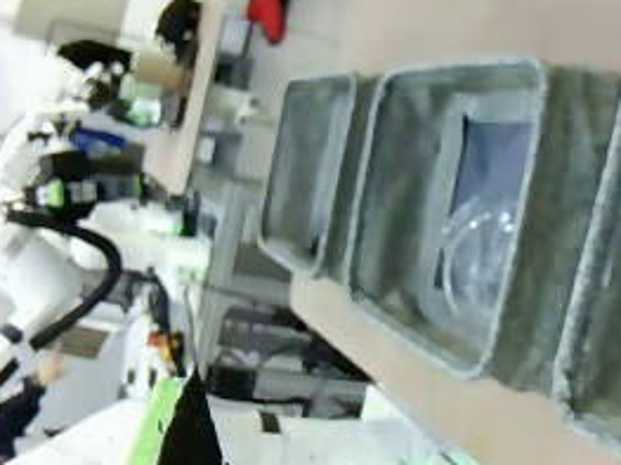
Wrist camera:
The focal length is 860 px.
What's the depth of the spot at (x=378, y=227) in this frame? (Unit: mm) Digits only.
797
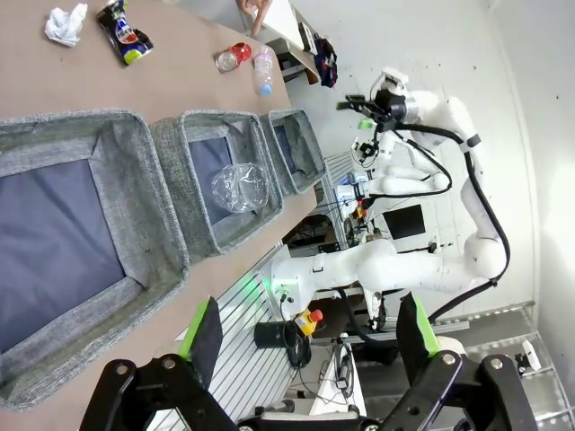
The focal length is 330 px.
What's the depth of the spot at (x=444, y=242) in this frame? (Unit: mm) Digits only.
3330
